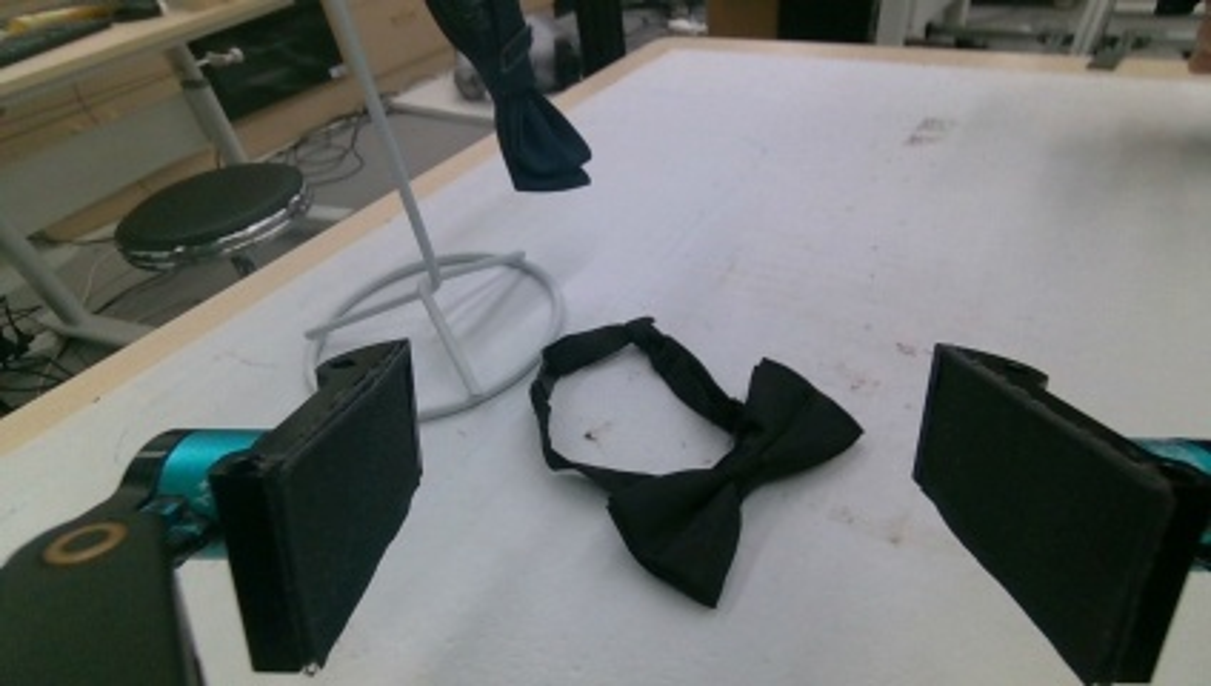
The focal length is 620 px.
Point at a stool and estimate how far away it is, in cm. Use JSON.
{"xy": [232, 207], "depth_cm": 104.3}
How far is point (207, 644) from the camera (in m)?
0.21
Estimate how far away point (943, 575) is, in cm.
19.8
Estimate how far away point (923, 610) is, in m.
0.19
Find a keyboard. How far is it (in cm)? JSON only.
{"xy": [44, 41], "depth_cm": 114.2}
